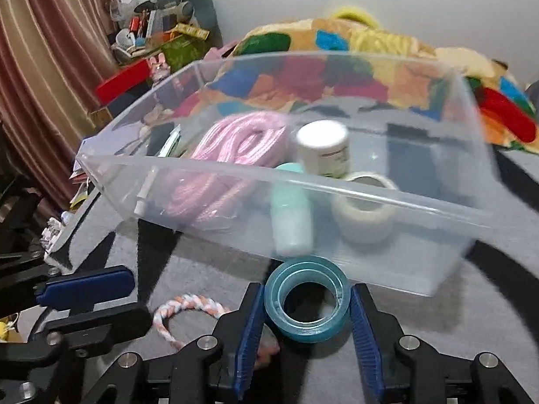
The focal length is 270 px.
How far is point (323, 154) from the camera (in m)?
0.143
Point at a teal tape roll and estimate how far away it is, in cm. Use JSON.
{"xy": [292, 273], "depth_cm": 12.9}
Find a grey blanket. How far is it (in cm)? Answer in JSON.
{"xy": [501, 293], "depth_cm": 12.2}
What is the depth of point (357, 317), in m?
0.102
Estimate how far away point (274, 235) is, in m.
0.134
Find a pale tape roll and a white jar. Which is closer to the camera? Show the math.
Pale tape roll: at (362, 222), depth ≈ 10.0 cm
White jar: at (323, 141), depth ≈ 14.2 cm
Compare the depths: 10.0 < 14.2
Closer: pale tape roll
